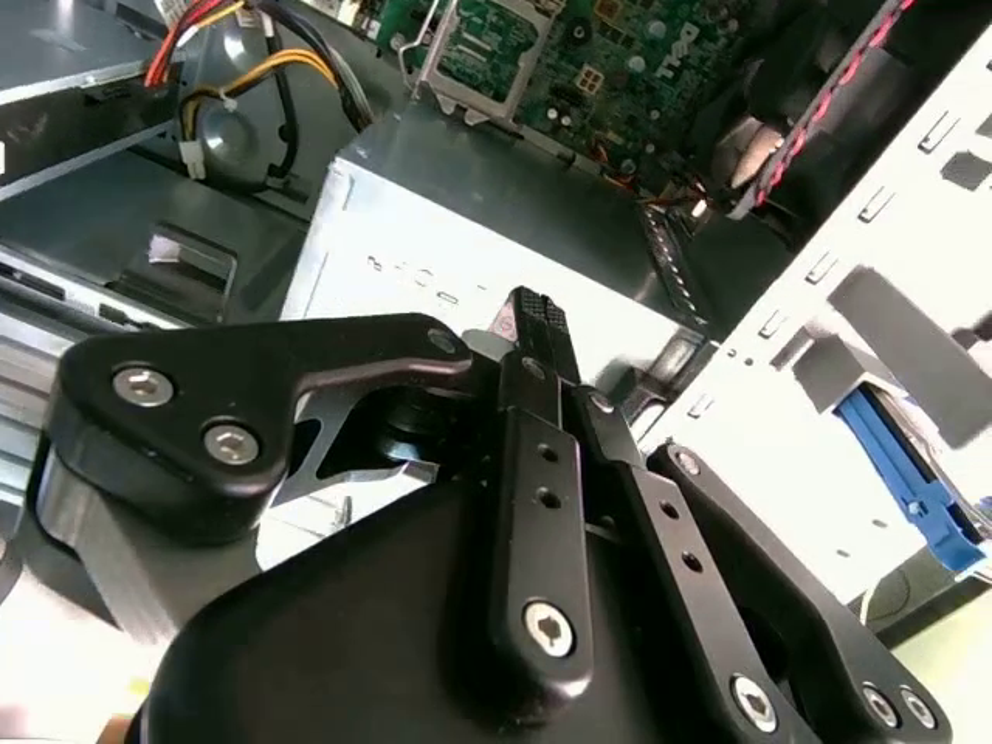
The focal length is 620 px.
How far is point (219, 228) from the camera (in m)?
0.303
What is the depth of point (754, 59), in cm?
24.1
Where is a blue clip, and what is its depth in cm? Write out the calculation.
Position in the image: (916, 482)
Edge pixels: (890, 494), (931, 466)
Span in pixels = √((931 - 890)² + (494 - 466)²) = 50 px
Physical span ≈ 2.3 cm
Distance = focal length × physical span / span in pixels = 620 × 2.3 / 50 = 28.5 cm
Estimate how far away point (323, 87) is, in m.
0.317
